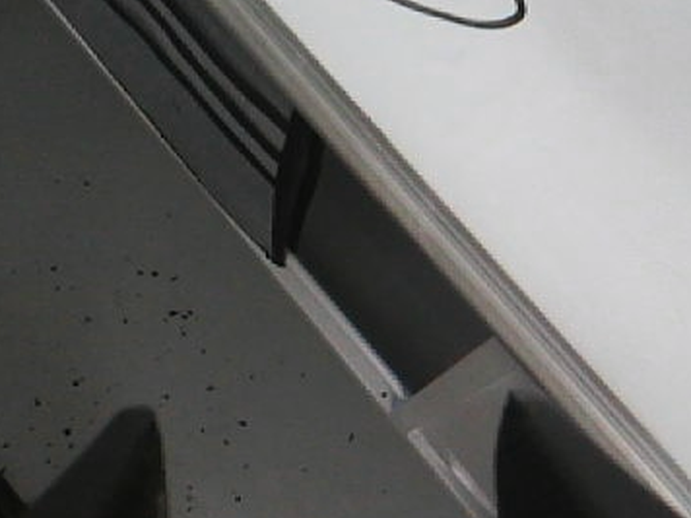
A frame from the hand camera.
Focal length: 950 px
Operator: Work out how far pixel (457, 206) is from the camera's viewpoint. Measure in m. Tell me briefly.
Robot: About 0.329m from the camera.
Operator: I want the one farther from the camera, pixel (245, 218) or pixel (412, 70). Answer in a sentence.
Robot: That's pixel (245, 218).
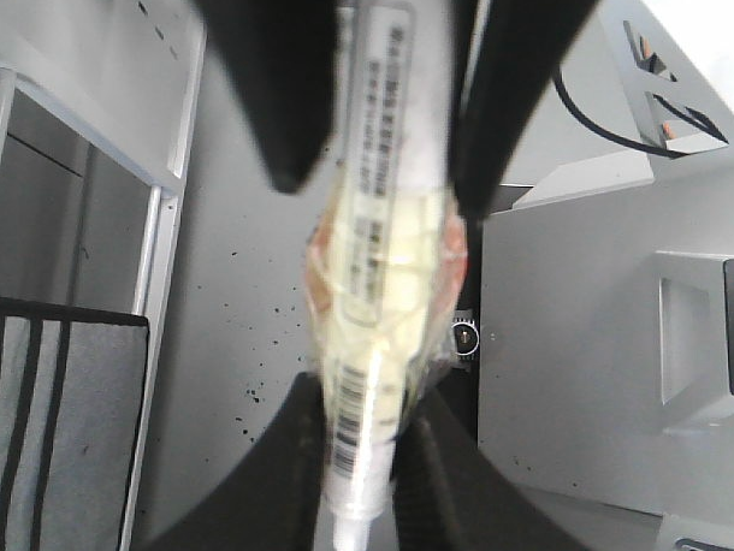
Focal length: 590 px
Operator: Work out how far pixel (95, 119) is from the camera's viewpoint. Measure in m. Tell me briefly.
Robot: About 0.454m from the camera.
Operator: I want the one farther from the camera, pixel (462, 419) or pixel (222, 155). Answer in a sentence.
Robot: That's pixel (222, 155).
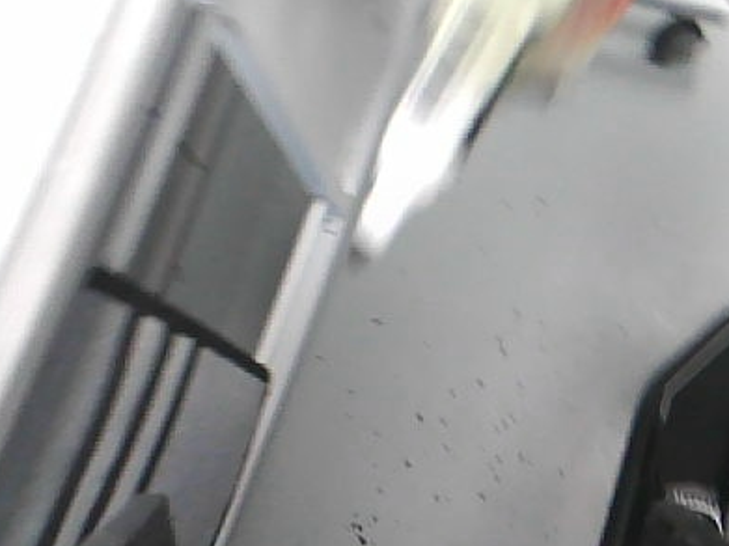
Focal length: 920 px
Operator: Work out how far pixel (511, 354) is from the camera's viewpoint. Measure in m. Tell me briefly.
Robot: About 1.066m from the camera.
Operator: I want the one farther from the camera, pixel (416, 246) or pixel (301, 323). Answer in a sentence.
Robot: That's pixel (416, 246).
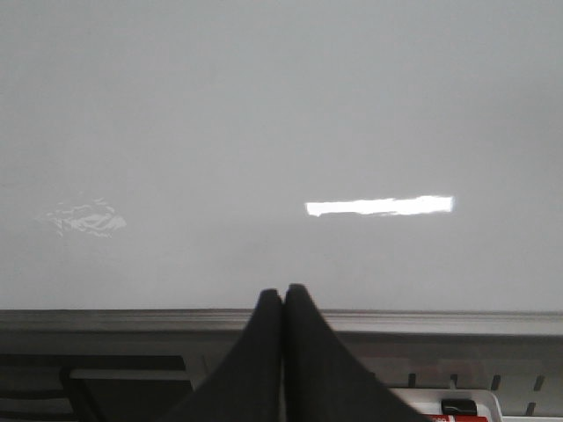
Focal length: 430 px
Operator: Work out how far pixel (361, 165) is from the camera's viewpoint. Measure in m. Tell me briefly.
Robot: About 0.343m from the camera.
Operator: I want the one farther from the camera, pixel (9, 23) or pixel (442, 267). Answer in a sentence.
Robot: That's pixel (9, 23).
